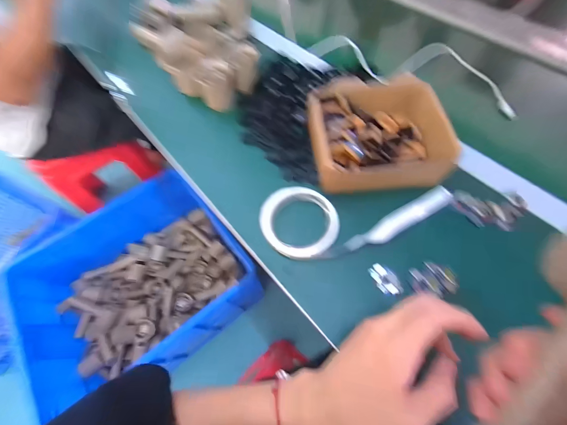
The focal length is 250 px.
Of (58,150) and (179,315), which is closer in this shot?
(58,150)

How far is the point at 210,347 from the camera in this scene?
0.888 metres

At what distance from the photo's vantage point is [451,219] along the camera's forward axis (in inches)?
13.05

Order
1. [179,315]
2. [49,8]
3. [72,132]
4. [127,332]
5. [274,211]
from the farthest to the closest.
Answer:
[179,315] → [127,332] → [72,132] → [49,8] → [274,211]

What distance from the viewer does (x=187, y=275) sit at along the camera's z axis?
0.951m

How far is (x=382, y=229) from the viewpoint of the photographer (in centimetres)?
30.5

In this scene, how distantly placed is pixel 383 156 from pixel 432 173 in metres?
0.068

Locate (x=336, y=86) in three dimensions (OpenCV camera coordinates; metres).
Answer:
(0.075, -0.179, 0.352)

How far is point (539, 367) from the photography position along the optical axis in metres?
0.146

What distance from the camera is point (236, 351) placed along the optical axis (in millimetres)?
886

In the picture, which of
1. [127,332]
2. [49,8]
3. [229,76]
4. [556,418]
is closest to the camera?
[556,418]

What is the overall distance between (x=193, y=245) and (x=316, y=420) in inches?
33.30

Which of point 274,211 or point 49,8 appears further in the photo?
point 49,8

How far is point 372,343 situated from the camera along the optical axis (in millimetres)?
198

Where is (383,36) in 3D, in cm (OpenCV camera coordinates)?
(55.1, -97.2, 136.2)

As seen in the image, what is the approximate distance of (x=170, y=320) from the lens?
840 mm

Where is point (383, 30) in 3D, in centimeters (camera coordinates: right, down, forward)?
(54.6, -99.4, 135.1)

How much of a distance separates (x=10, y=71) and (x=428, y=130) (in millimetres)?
721

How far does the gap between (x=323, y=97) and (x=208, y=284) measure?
0.783 m

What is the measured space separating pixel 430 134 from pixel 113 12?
2.807 ft

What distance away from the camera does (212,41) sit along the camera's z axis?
0.442 meters

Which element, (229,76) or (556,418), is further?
(229,76)

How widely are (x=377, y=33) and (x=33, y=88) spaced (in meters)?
1.548
